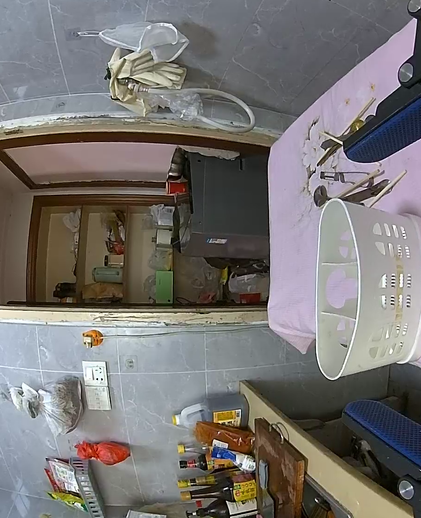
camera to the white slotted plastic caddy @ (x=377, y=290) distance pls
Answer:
0.239 metres
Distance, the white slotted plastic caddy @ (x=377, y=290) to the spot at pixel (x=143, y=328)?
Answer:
0.802 metres
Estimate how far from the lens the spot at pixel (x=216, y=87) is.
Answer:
0.947 metres
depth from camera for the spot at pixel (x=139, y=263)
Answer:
2.269 metres
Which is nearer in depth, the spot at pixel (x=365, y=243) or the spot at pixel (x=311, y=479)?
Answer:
The spot at pixel (x=365, y=243)
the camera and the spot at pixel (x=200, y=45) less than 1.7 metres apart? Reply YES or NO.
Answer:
YES
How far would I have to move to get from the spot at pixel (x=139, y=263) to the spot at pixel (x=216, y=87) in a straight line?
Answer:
1.594 metres
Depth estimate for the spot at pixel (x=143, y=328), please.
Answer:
0.915 metres
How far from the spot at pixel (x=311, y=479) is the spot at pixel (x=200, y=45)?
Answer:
1.203 metres
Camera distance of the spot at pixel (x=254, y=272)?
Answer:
1.958 metres
